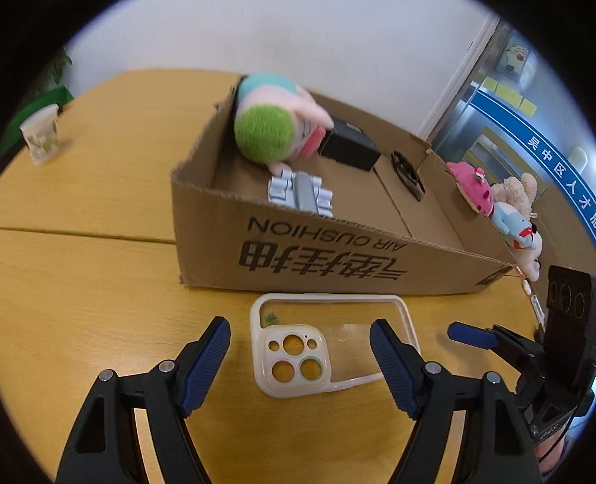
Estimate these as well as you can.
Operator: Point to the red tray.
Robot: Red tray not visible.
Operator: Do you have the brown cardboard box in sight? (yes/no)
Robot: Yes.
